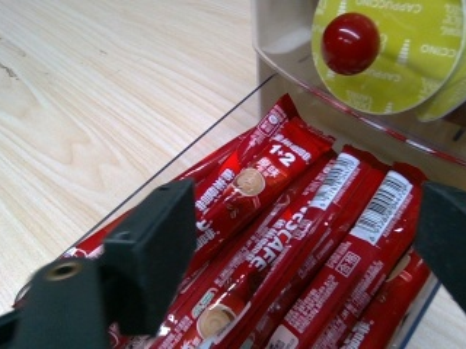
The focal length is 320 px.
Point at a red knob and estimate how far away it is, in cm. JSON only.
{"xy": [350, 42], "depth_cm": 9.0}
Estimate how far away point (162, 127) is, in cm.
26.7
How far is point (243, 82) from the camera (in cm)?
31.0
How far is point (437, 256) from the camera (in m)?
0.08
